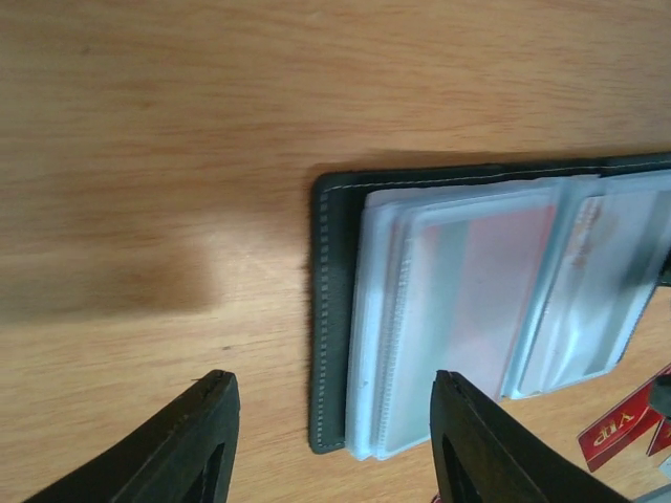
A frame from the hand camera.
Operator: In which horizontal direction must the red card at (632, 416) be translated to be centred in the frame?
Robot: left
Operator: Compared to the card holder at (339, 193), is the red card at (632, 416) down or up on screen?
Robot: down
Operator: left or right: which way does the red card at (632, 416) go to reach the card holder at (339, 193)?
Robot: left
